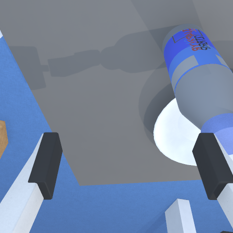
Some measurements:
(1) How far are you from the plate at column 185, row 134? Measure from the fingertips. Give it in millimetres. No need to be exact.
Solution: 239 millimetres.
(2) Robot, how far forward along the approach axis is the bottle from your fingertips in millimetres? No need to be exact.
Solution: 39 millimetres.
(3) Which way is the bottle from the fingertips, left or right, and how far in millimetres? No need to be exact.
Solution: 60 millimetres right.
